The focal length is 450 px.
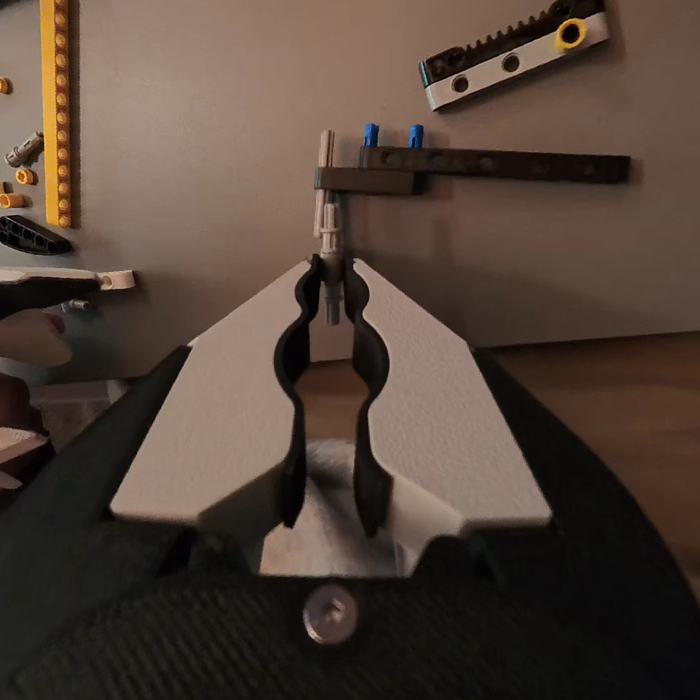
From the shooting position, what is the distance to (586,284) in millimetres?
162

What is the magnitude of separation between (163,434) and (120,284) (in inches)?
6.48

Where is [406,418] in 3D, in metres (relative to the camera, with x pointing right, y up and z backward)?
(0.009, -0.011, -0.081)

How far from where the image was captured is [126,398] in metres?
0.08

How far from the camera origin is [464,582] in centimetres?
5.8

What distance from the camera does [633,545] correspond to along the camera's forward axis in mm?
65

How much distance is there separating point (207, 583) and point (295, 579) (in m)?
0.01

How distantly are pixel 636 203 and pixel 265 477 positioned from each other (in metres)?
0.15

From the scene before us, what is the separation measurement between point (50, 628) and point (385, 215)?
0.503ft

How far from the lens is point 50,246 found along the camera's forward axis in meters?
0.22

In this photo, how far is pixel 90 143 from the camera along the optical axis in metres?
0.20

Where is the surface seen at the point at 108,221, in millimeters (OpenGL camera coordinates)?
(-119, 63, -211)

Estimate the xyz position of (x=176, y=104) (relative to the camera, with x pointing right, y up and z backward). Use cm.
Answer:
(-7.5, 10.5, -18.0)

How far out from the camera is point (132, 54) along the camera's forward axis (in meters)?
0.18

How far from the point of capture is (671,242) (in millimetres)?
150

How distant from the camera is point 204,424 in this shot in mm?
78
